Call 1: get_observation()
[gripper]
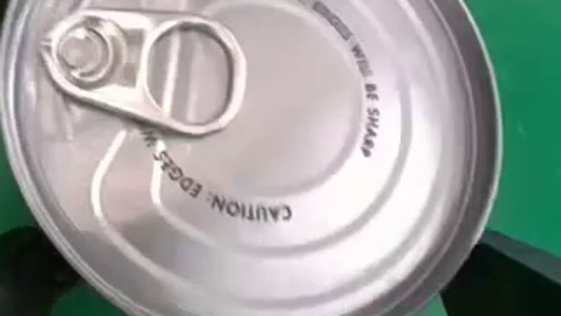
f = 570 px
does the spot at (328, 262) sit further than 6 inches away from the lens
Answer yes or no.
No.
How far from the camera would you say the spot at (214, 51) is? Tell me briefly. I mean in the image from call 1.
3.3 inches or so.
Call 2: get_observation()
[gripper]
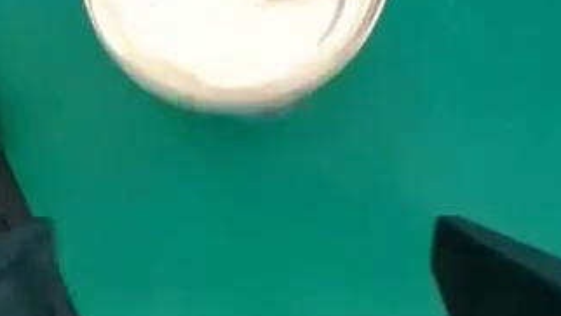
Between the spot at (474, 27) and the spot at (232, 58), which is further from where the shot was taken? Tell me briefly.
That's the spot at (474, 27).
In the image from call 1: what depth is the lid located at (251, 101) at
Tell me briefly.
3.3 inches, roughly.
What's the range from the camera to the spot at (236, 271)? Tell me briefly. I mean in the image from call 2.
Roughly 7.9 inches.
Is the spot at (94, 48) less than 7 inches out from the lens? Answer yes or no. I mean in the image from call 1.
Yes.
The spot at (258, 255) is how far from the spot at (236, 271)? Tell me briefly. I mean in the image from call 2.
roughly 0.4 inches
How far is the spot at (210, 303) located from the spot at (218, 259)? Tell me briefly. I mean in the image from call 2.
Roughly 0.6 inches.
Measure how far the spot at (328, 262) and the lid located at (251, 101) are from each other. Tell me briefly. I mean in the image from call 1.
About 1.0 inches, straight-line.
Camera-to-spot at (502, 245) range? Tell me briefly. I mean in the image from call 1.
Somewhere near 3.8 inches.
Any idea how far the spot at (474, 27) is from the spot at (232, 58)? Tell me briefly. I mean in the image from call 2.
About 3.8 inches apart.
